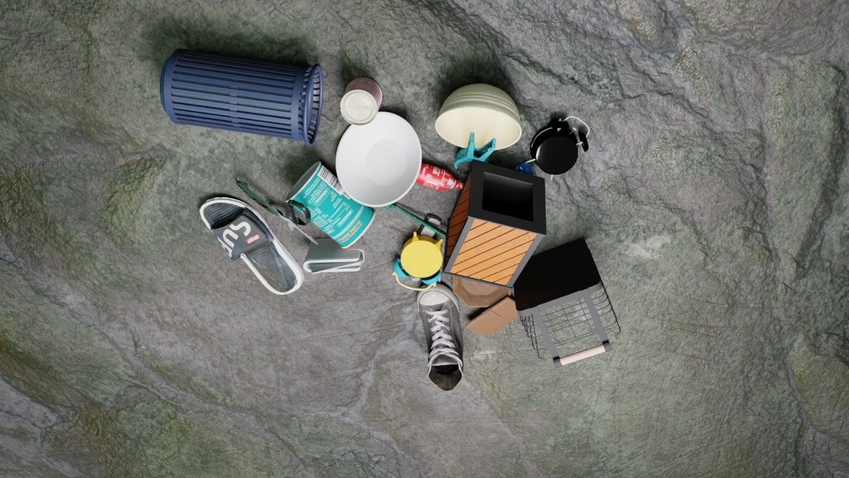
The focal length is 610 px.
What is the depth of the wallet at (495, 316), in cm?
134.3
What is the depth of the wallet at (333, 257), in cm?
122.7
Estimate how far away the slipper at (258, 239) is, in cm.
125.7
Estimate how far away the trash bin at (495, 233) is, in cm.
113.7
